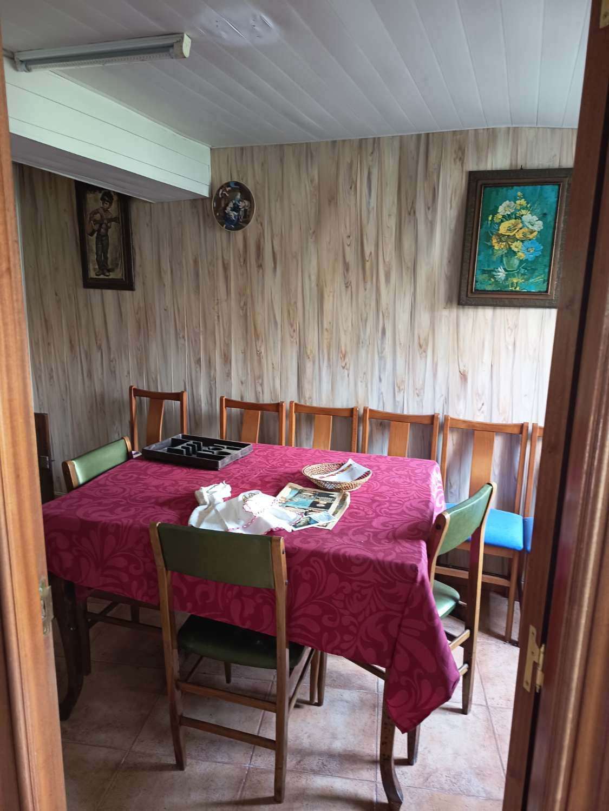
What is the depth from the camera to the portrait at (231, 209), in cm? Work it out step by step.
Opposite edges: (232, 180), (232, 231)
Actual span parallel to the image plane ≈ 26.2 cm
Apparent span = 231 - 180 = 51 px
Focal length ≈ 560 px
Depth = focal length × actual span / apparent span = 560 × 26.2 / 51 = 287.7 cm
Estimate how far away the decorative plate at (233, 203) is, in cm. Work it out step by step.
Opposite edges: (233, 181), (233, 231)
Actual span parallel to the image plane ≈ 26.0 cm
Apparent span = 231 - 181 = 50 px
Depth = focal length × actual span / apparent span = 560 × 26.0 / 50 = 291.2 cm
